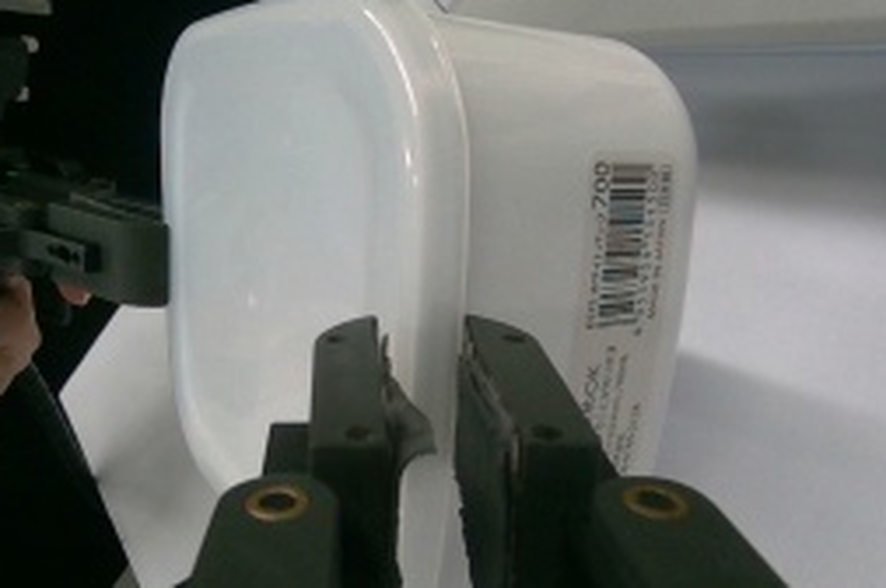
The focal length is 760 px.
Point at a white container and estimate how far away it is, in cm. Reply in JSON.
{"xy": [432, 173], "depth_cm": 10.7}
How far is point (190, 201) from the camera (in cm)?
20.0
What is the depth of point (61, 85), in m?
1.052
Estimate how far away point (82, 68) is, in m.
1.057
